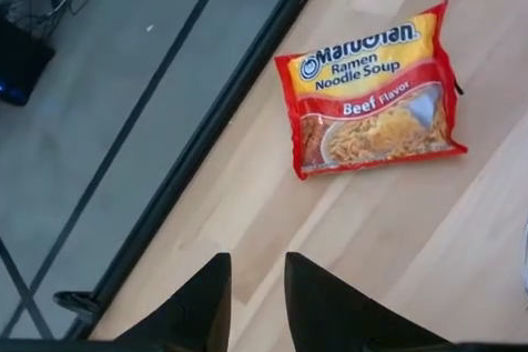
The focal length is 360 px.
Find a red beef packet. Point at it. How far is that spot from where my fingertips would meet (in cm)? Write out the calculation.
Where the fingertips would meet: at (256, 266), depth: about 11.0 cm
Red beef packet: at (369, 94), depth: about 29.4 cm
Ahead = object depth - fingertip depth = 29.4 - 11.0 = 18.4 cm
Right of the fingertips: about 11.1 cm
Down from the fingertips: about -10.8 cm
Total distance = sqrt(ahead^2 + right^2 + down^2) = sqrt(18.4^2 + 11.1^2 + (-10.8)^2) = 24.1 cm
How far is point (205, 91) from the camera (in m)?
1.68
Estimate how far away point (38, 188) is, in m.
2.23
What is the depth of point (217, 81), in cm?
164.6
